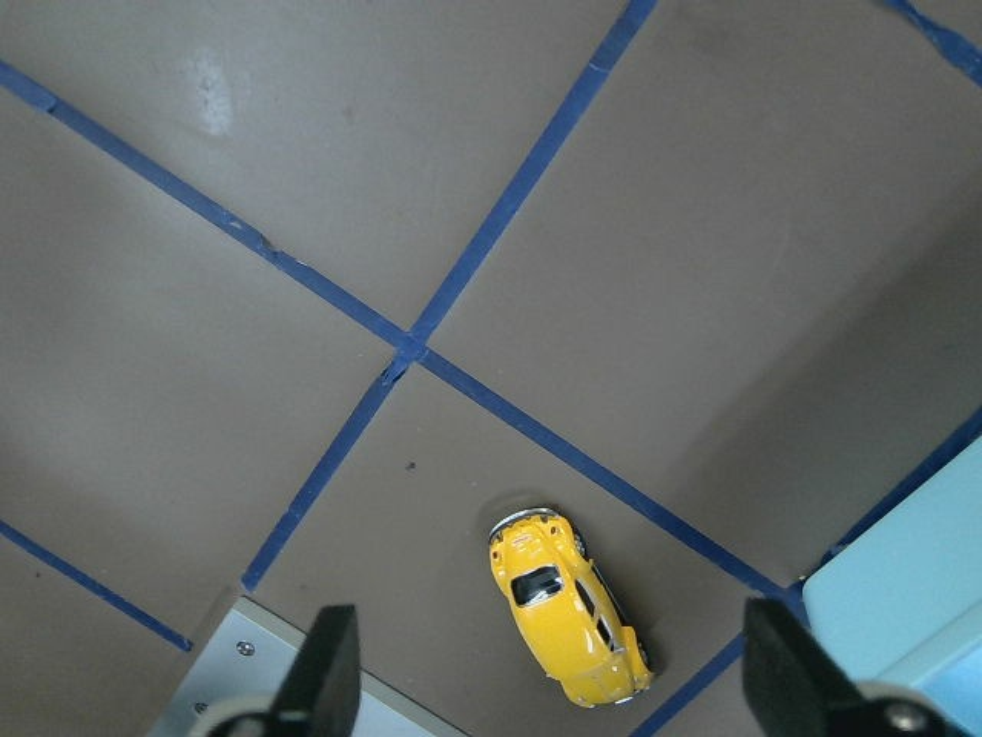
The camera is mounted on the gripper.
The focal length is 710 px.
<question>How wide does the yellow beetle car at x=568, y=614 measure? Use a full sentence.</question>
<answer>Side to side, the width of the yellow beetle car at x=568, y=614 is about 5.0 cm.</answer>
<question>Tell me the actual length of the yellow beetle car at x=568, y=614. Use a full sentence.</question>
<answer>Taking its longest dimension, the yellow beetle car at x=568, y=614 measures about 11.0 cm.</answer>
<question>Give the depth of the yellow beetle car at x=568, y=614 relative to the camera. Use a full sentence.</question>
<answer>Measured from the camera, the yellow beetle car at x=568, y=614 is 34.4 cm away.</answer>
